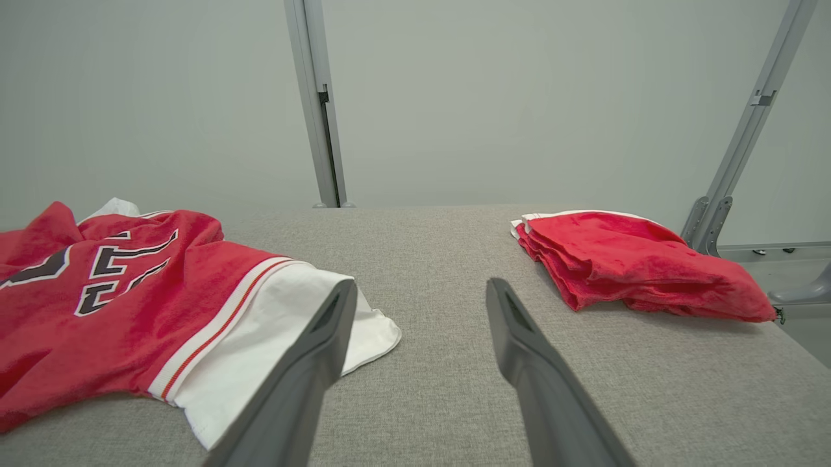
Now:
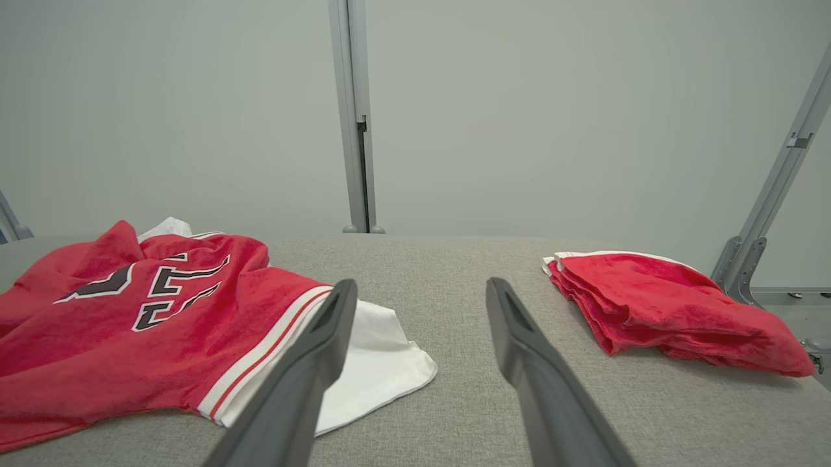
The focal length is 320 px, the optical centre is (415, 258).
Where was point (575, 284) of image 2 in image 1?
[542, 244]
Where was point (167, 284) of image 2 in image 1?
[110, 264]
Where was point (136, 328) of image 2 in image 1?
[80, 312]
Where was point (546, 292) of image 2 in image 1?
[513, 255]
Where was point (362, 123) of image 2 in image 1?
[323, 93]
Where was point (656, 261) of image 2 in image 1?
[622, 218]
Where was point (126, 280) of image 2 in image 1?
[63, 263]
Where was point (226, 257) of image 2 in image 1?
[173, 232]
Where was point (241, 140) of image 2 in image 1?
[196, 116]
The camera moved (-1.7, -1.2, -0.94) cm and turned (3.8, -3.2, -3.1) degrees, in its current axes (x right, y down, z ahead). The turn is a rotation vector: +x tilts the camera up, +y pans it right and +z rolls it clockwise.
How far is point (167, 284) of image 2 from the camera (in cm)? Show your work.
Match in image 1: (110, 264)
Lens distortion: too large to triangulate
Depth by eye ≈ 25.8 cm
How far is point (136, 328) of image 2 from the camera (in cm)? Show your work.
Match in image 1: (80, 312)
Lens distortion: too large to triangulate
Depth by eye ≈ 23.9 cm
